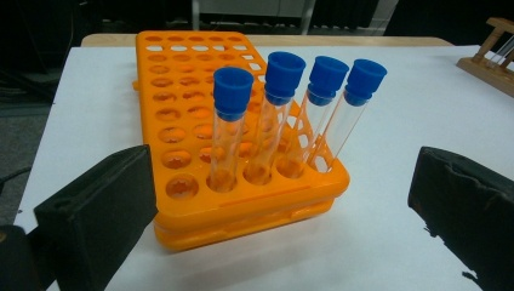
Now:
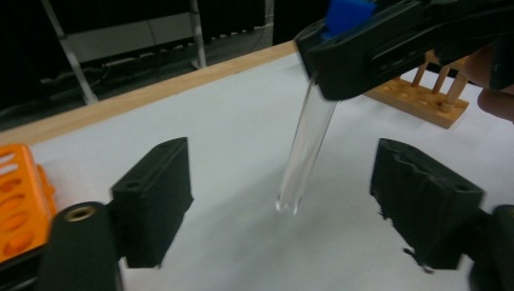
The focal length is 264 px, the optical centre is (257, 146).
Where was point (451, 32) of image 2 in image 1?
moved
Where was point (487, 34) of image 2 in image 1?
moved
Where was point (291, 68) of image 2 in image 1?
[437, 57]
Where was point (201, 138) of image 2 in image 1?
hidden
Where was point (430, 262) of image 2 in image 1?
on the gripper
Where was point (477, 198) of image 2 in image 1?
on the gripper
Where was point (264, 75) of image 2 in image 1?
[411, 55]
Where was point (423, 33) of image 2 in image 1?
moved
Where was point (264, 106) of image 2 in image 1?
[414, 78]
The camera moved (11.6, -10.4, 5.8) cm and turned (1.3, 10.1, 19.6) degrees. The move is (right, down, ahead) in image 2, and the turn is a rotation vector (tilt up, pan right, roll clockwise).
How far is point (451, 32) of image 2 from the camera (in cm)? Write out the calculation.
Match in image 1: it moved, so can't triangulate
Estimated depth ≈ 8.9 cm
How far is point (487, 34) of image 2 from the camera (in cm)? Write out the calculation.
Match in image 1: it moved, so can't triangulate
Estimated depth ≈ 8.2 cm
